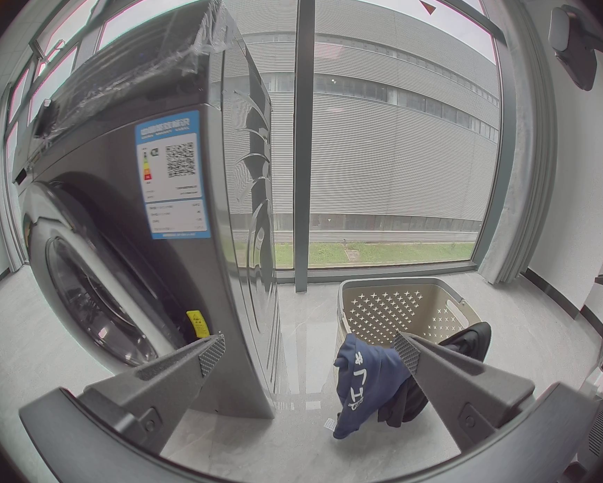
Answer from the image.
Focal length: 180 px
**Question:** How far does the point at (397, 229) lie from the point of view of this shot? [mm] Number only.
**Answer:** 1052

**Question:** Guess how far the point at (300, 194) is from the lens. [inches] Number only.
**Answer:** 30.5

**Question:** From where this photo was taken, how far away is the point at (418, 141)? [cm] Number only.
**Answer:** 83.4

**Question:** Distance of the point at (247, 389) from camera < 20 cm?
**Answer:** no

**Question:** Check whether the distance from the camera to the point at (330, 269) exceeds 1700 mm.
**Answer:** no

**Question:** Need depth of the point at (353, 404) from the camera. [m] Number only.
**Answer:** 0.279

